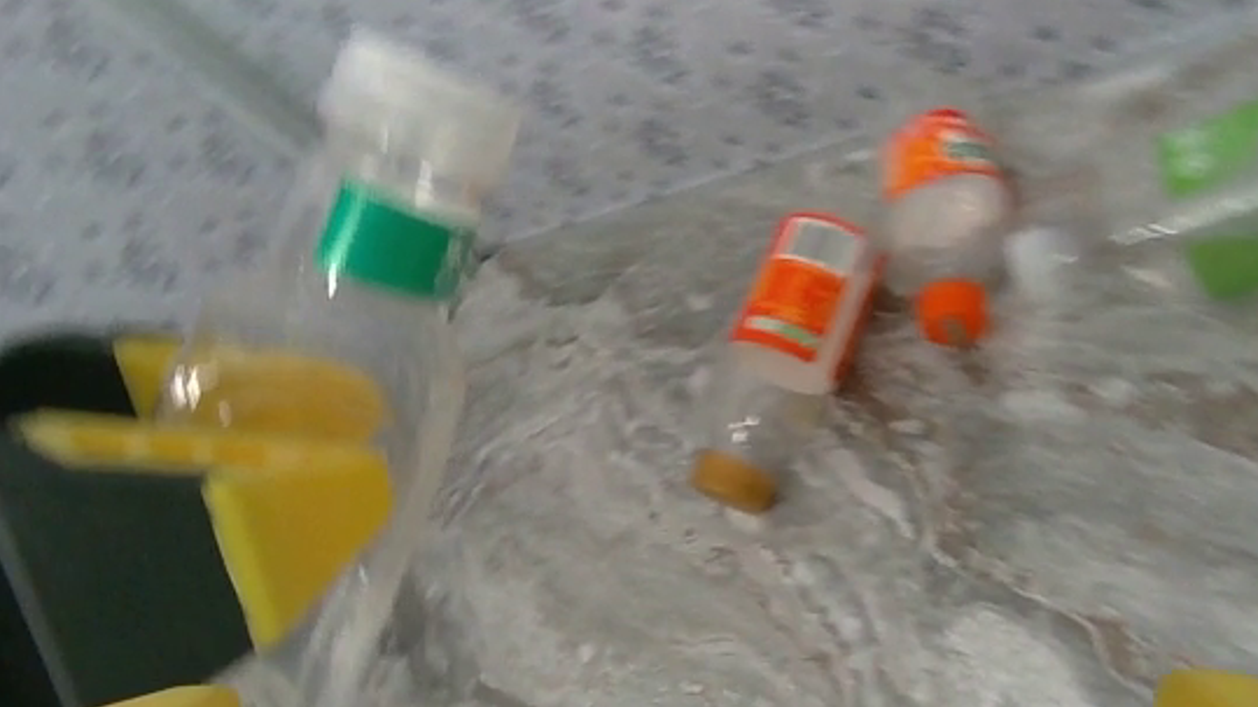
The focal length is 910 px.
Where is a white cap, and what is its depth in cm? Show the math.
Pixel: (383, 89)
Opposite edges: (332, 67), (510, 150)
Apparent size = √((510 - 332)² + (150 - 67)²) = 196 px
True size ≈ 4.2 cm
Depth = focal length × true size / apparent size = 910 × 4.2 / 196 = 19.5 cm
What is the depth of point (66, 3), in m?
0.705
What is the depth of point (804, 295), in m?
0.442
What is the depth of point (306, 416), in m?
0.188
